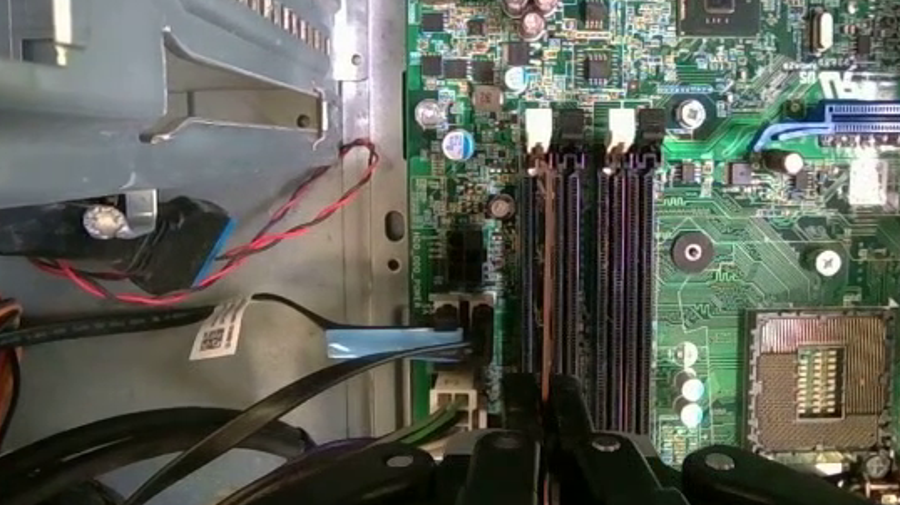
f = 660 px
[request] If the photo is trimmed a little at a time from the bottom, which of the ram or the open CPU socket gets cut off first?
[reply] The open CPU socket
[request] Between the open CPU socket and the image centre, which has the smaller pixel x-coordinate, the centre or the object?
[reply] The centre
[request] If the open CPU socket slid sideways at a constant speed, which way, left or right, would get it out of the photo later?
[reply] Left
